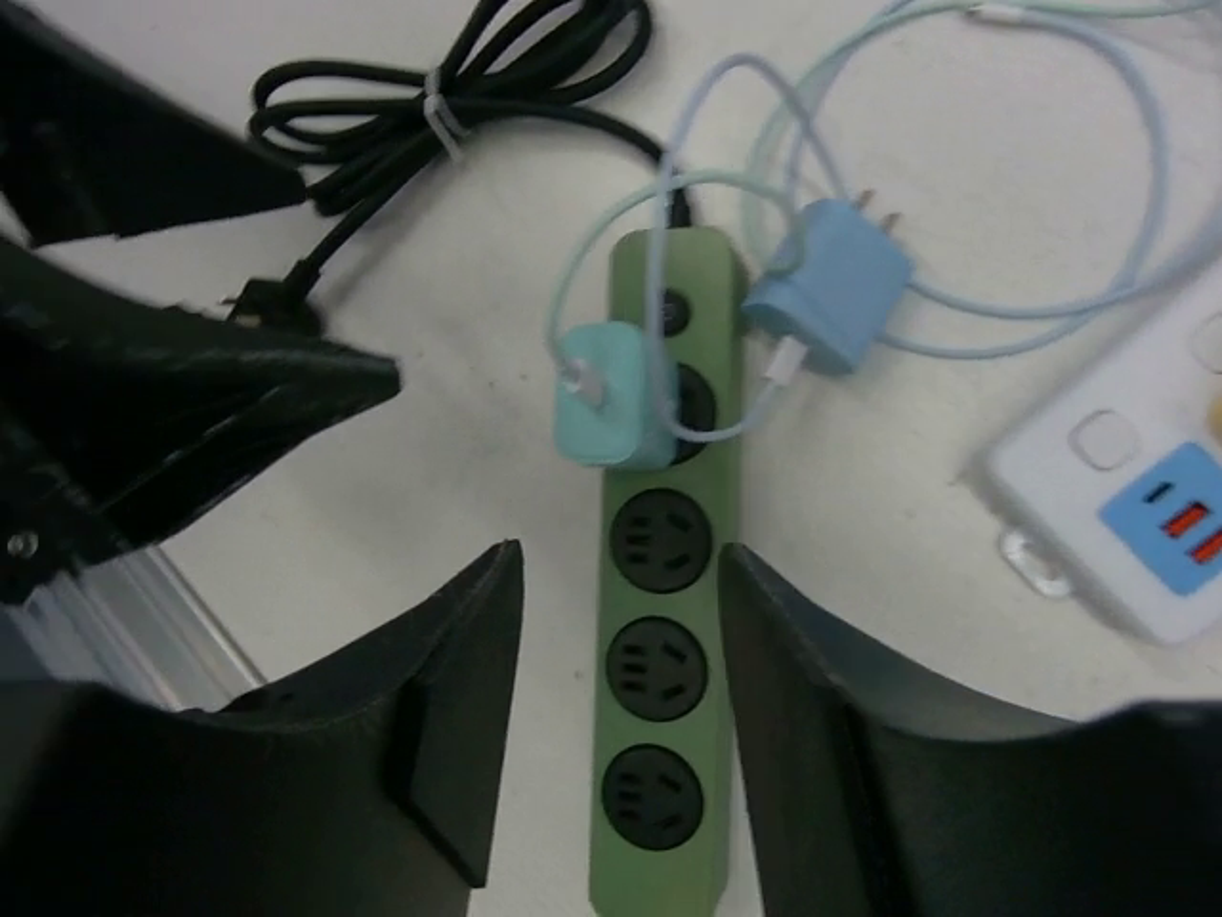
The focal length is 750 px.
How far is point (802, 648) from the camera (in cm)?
9.1
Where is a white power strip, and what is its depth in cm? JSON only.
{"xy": [1144, 514], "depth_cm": 21.8}
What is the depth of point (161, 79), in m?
0.374
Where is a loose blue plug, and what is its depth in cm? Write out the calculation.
Position in the image: (831, 287)
Opposite edges: (799, 339), (874, 224)
Size in the image = √((874 − 799)² + (339 − 224)²) = 137 px
Physical size ≈ 4.3 cm
Distance = focal length × physical size / size in the image = 750 × 4.3 / 137 = 23.5 cm
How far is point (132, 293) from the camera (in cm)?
37.6
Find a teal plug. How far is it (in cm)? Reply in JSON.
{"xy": [608, 398], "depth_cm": 22.0}
